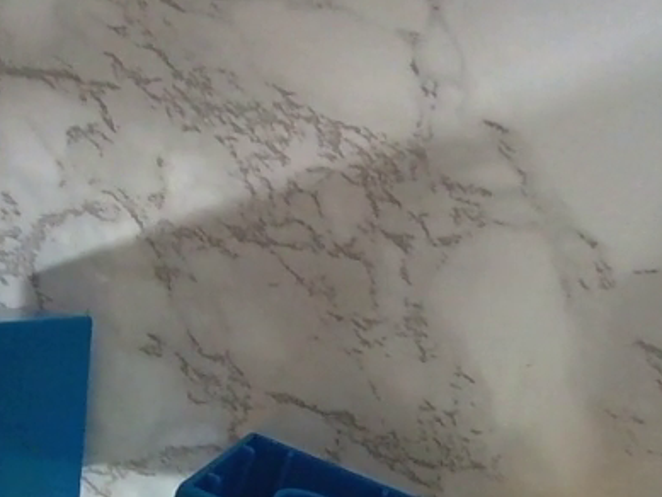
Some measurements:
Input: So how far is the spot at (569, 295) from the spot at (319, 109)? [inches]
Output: 1.9
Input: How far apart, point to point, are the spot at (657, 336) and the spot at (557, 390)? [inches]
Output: 0.7
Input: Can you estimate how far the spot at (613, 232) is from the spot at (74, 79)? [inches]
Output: 3.7
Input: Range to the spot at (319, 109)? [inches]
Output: 4.4
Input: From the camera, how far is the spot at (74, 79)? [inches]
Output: 4.6
